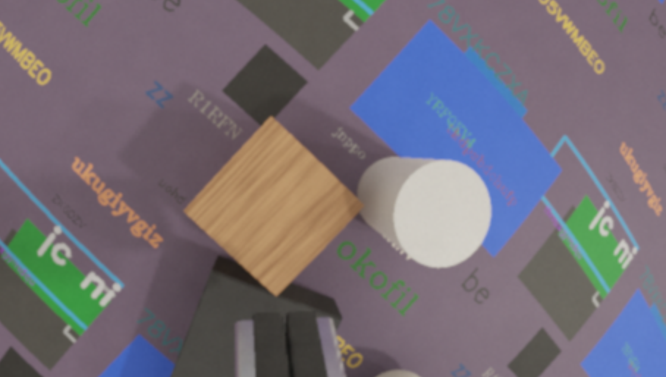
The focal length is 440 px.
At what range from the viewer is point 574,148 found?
18.5cm

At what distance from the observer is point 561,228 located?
0.187 meters

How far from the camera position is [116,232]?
0.523 ft

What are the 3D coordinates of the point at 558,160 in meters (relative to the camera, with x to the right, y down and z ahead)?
(0.102, -0.012, 0.184)

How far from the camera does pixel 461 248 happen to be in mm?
124

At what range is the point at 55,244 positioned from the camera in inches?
6.13

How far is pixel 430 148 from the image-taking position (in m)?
0.175

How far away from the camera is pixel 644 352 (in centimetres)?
20.5

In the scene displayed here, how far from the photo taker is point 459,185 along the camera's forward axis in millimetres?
123
